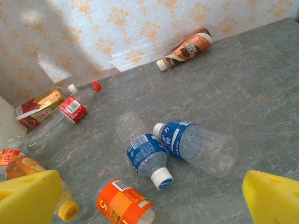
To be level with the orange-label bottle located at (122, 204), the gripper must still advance 10.8 cm.
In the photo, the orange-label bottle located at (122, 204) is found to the left of the gripper.
